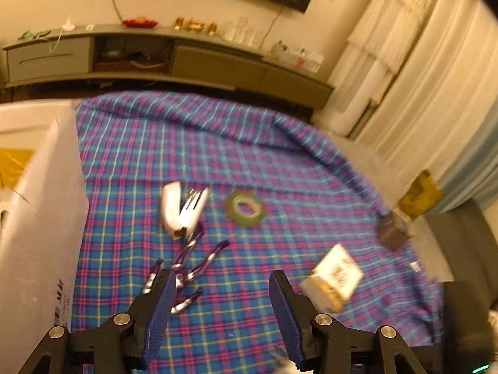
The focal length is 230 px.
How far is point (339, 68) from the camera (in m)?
1.340
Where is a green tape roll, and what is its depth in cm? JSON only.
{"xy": [245, 209], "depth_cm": 27.3}
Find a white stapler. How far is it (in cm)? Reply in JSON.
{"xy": [182, 211], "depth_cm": 22.2}
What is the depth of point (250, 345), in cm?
17.9
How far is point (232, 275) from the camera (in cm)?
21.8
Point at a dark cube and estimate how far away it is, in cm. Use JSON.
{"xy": [392, 229], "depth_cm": 29.5}
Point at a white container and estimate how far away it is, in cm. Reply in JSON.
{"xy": [34, 229], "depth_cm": 9.1}
